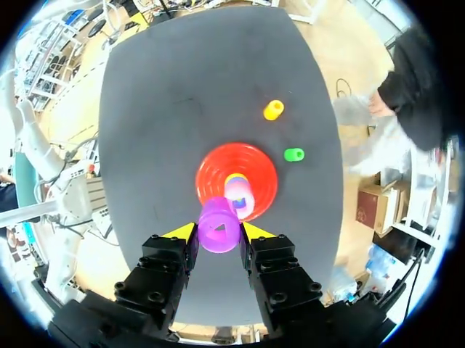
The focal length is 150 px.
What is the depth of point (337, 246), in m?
0.314
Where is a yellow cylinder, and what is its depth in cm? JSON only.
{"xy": [273, 110], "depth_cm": 27.3}
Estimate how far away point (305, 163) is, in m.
0.316
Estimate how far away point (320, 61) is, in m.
0.905
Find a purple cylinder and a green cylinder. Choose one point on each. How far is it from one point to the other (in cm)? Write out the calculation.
Purple cylinder: pixel (223, 228), depth: about 11.1 cm
Green cylinder: pixel (293, 155), depth: about 28.1 cm
Difference across the image: about 15.4 cm
Depth difference = 28.1 - 11.1 = 17.0 cm
Total distance = sqrt(difference across the image^2 + depth difference^2) = sqrt(15.4^2 + 17.0^2) = 22.9 cm
